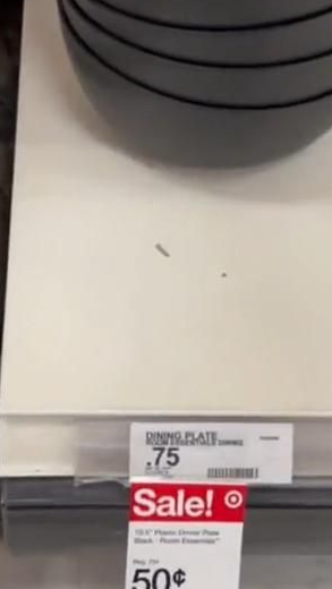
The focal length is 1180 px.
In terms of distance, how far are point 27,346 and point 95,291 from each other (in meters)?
0.05

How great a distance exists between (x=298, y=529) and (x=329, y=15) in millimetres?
275

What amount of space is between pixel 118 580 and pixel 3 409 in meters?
0.22

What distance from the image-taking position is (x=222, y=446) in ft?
1.97

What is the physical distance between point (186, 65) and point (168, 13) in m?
0.03

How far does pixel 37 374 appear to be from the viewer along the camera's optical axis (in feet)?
1.96

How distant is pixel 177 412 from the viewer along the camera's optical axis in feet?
1.93

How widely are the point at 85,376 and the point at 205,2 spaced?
0.20m

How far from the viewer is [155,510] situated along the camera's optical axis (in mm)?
620

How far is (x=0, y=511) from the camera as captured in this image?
67cm

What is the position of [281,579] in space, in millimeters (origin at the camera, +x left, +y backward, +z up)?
(-75, -771, -185)

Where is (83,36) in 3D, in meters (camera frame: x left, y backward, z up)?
(0.05, -0.65, 0.14)

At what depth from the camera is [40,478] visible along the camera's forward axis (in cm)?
62

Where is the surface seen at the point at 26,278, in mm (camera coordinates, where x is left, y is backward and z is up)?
(75, -637, 9)

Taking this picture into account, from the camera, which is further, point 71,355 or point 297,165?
point 297,165

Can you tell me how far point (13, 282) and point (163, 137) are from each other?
12 centimetres

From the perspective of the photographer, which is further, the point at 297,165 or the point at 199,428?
the point at 297,165

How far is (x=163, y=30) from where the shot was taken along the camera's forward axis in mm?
601

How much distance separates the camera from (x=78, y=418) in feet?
1.94

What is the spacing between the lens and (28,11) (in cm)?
82
